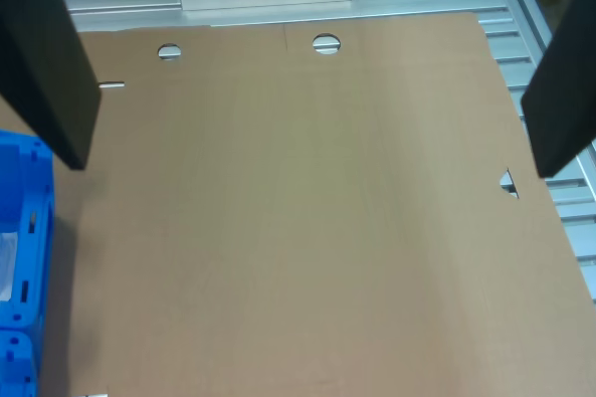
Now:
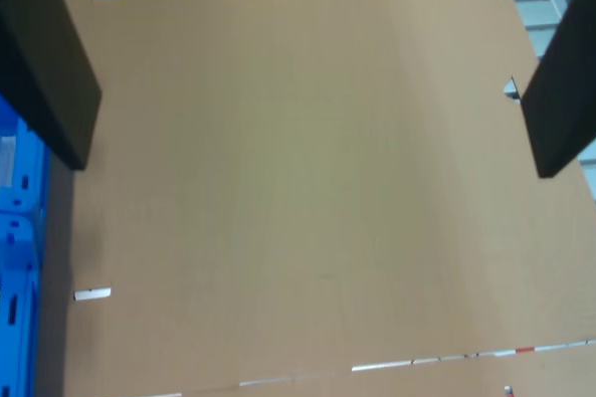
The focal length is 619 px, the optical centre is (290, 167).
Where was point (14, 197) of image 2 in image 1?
[14, 312]
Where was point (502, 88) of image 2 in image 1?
[497, 181]
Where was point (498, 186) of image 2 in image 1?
[496, 283]
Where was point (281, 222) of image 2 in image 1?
[281, 321]
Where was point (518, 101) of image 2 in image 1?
[514, 194]
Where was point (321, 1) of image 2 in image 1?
[319, 91]
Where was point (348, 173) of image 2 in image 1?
[347, 269]
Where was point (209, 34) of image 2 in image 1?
[210, 124]
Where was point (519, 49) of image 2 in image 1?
[514, 141]
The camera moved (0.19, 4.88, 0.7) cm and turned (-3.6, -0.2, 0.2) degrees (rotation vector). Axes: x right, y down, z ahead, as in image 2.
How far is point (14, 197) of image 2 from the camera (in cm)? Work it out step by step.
In image 1: (14, 312)
Lens distortion: small
With the camera's turn undone = (14, 312) rotated by (3.6, 0.2, -0.2) degrees = (20, 272)
Parallax in y = 272 − 197 = 75 px
Pixels from centre = 272 − 167 = 105 px
Depth = (focal length × move down − pixels from centre × move ahead) / parallax = (619 × 4.88 − 105 × 0.7) / 75 = (3020.72 − 73.5) / 75 = 2947.22 / 75 = 39.3 cm
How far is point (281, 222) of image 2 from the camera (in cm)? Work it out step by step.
In image 1: (281, 321)
Lens distortion: small
With the camera's turn undone = (281, 321) rotated by (3.6, 0.2, -0.2) degrees = (284, 280)
Parallax in y = 280 − 222 = 58 px
Pixels from centre = 280 − 167 = 113 px
Depth = (focal length × move down − pixels from centre × move ahead) / parallax = (619 × 4.88 − 113 × 0.7) / 58 = (3020.72 − 79.1) / 58 = 2941.62 / 58 = 50.7 cm
